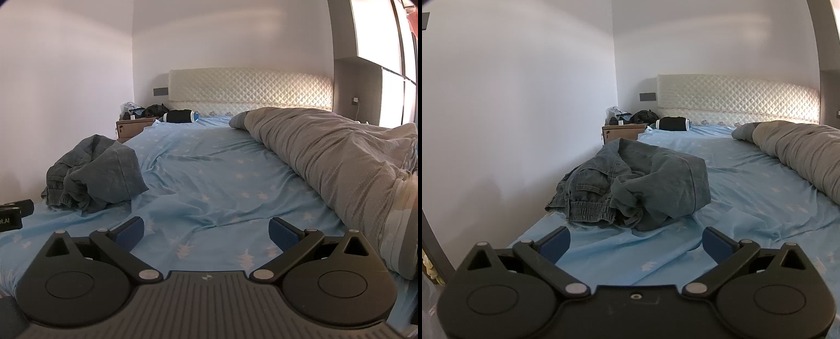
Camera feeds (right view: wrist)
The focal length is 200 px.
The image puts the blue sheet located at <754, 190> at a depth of 0.55 meters.
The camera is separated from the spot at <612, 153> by 0.56 meters.
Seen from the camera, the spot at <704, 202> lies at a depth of 0.43 meters.
